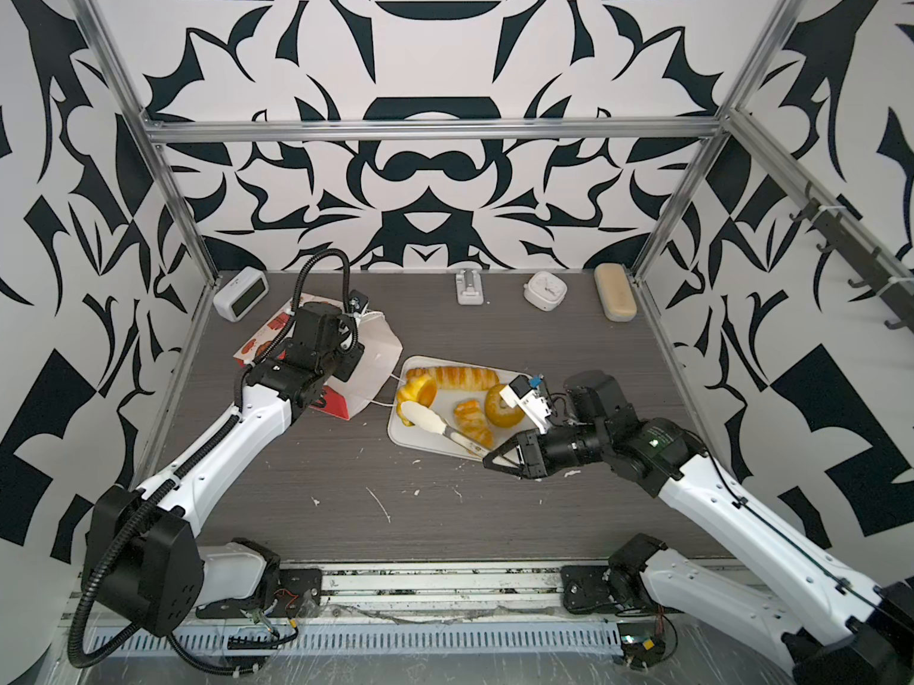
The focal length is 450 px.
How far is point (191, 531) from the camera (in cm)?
43.9
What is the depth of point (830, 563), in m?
0.429
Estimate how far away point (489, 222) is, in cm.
115.7
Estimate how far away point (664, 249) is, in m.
1.175
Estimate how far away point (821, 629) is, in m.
0.413
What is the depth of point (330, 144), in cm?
99.9
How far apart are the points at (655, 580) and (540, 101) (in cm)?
86.0
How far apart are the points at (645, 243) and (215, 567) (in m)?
1.197
